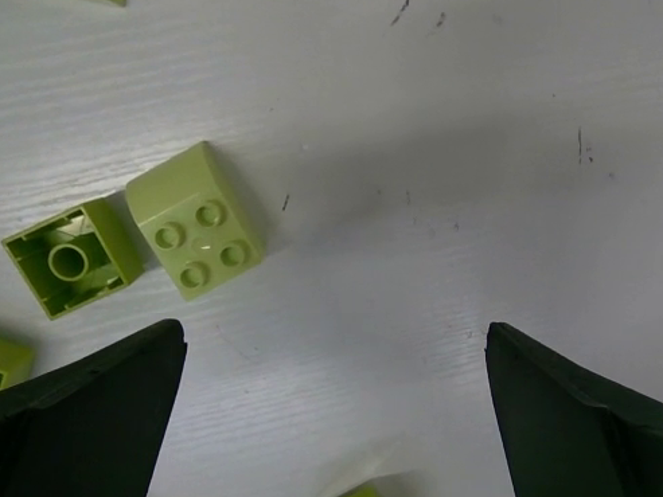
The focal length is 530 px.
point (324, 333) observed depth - 22 cm
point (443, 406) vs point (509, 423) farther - Point (443, 406)
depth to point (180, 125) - 20 cm
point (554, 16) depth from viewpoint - 19 cm
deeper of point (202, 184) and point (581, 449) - Point (202, 184)
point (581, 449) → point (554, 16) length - 16 cm
